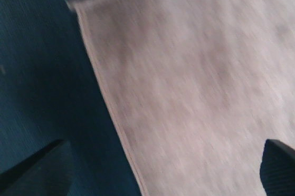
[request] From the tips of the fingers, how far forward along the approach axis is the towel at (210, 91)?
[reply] 7.5 centimetres in the pointing direction.
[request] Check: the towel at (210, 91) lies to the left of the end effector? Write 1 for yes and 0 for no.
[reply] 0
